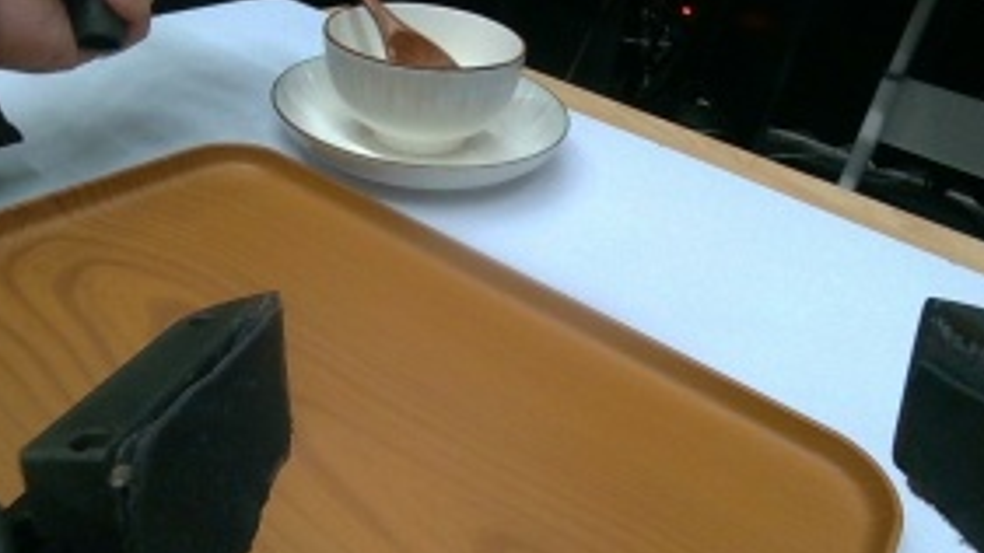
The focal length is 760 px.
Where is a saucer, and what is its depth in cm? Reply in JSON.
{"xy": [516, 145], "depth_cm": 46.6}
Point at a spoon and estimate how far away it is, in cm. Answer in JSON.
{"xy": [400, 36], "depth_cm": 46.1}
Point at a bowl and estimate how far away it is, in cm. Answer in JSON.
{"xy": [421, 106], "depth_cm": 40.8}
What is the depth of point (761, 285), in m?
0.404
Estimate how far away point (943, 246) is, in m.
0.490
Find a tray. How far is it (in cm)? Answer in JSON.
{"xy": [576, 537], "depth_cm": 25.2}
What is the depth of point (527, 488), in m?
0.266
